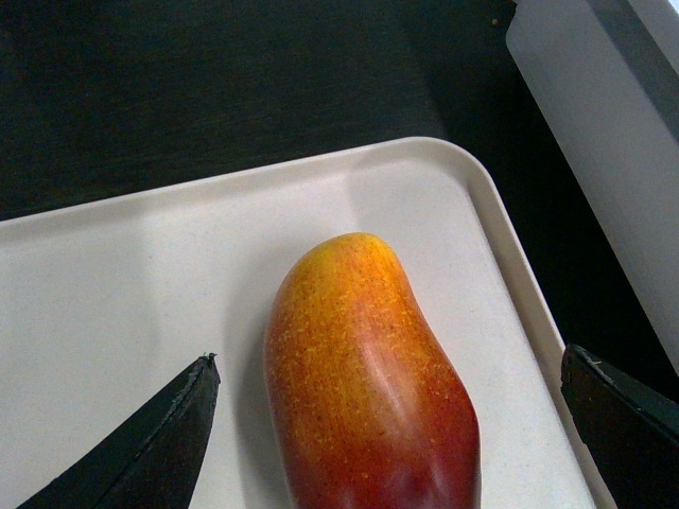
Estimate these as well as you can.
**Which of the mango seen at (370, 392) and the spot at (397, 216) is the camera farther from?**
The spot at (397, 216)

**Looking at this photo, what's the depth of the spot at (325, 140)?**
21.8 cm

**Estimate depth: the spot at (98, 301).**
18.6 cm

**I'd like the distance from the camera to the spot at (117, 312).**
18.4 cm

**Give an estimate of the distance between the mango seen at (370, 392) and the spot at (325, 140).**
14.2 cm

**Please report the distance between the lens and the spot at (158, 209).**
20.0 cm

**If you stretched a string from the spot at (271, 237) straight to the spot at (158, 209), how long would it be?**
5.6 cm

